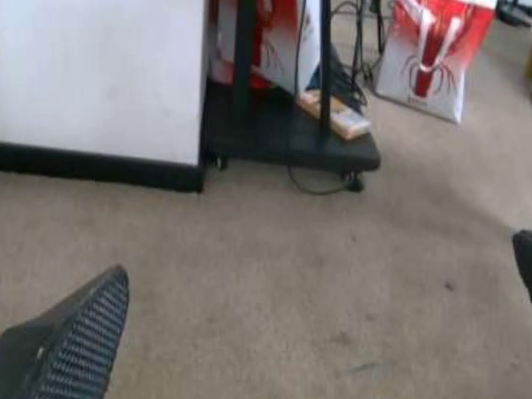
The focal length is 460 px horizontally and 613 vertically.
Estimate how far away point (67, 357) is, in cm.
8.8
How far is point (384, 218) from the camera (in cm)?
104.9
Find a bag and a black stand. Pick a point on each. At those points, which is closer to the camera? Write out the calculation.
Bag: at (440, 23), depth ≈ 140.2 cm
Black stand: at (258, 126), depth ≈ 107.9 cm
Depths: 107.9 < 140.2
Closer: black stand
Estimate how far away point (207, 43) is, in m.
1.009
